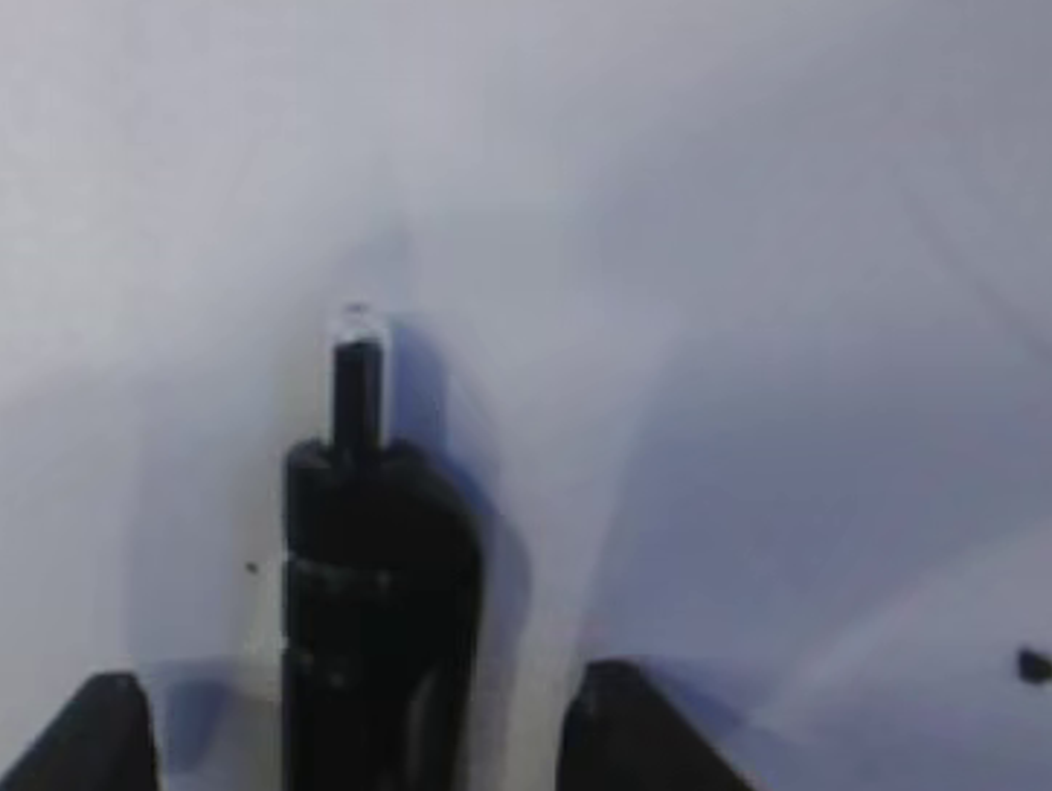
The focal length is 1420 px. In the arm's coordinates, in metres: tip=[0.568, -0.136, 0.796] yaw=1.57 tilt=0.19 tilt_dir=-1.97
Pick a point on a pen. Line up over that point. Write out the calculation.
Pen: at (382, 583)
Going straight down, the gripper lands at: (351, 712)
Gap right in the picture ~ 0.003 m
Gap up in the picture ~ 0.014 m
Picture right, in the arm's axes = (cos(yaw), sin(yaw)) = (cos(1.57), sin(1.57)) = (0.001, 1.000)
Picture up, in the arm's axes = (-sin(yaw), cos(yaw)) = (-1.000, 0.001)
Move = gap right * picture right + gap up * picture up = 0.003 * (0.001, 1.000) + 0.014 * (-1.000, 0.001) = (-0.014, 0.003) m
Goal = tip + move = (0.568, -0.136) + (-0.014, 0.003) = (0.554, -0.133) m
Length of the move = sqrt((-0.014)**2 + 0.003**2) = 0.014 m
Lined up to begin with (within 0.02 m)? 0.014 < 0.02, so yes
